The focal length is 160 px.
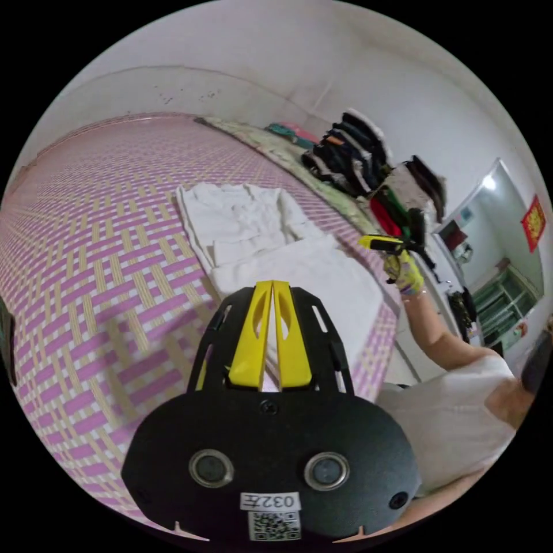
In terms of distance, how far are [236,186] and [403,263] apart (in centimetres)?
47.2

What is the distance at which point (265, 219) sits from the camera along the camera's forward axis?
366 mm

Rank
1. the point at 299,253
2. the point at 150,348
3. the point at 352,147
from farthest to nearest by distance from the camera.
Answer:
the point at 352,147 → the point at 299,253 → the point at 150,348

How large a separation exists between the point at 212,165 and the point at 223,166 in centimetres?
4.3

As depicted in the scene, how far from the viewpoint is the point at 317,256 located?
0.32 metres

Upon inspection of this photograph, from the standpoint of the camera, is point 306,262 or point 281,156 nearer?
point 306,262

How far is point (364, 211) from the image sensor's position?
67.2cm

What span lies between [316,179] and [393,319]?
709 mm

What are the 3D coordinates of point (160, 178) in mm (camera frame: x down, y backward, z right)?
(-267, -301, -302)

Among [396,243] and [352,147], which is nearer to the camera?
[396,243]

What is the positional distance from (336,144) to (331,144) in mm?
27

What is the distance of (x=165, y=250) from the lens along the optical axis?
211 mm

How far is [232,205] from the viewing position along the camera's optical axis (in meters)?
0.34

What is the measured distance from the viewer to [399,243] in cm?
29.5

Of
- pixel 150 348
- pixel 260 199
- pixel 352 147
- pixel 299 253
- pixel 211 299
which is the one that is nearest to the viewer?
pixel 150 348

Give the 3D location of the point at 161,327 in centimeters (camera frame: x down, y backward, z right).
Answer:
(5.2, -15.6, -13.4)

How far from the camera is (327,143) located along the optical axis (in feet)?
2.07

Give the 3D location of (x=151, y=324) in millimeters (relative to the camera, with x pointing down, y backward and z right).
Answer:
(49, -152, -146)

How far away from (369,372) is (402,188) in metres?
0.73

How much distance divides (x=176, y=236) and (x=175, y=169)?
0.31 metres

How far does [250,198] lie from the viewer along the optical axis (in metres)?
0.40

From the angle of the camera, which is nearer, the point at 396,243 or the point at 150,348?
the point at 150,348

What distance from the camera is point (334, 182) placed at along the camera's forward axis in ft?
2.32
